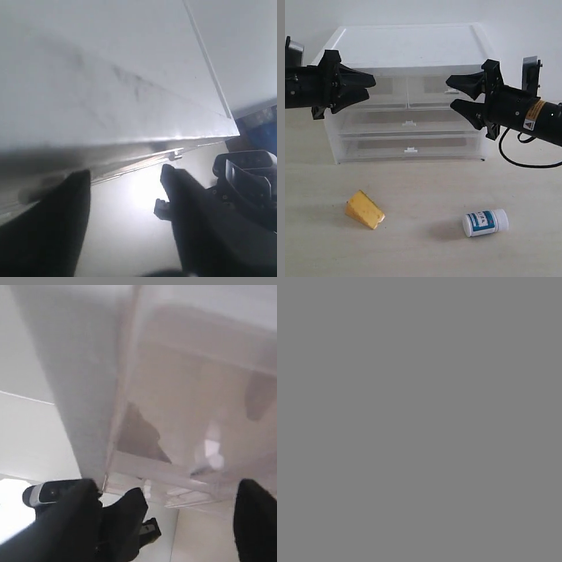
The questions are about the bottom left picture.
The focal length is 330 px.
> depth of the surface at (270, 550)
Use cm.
Approximately 7.3 cm.
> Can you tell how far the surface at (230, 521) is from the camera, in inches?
Approximately 4.2 in.
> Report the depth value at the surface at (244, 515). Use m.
Approximately 0.094 m.
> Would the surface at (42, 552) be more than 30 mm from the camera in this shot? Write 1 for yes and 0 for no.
1
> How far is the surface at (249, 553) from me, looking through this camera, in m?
Approximately 0.091 m.
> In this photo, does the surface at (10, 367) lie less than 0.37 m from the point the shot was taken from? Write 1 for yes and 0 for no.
0
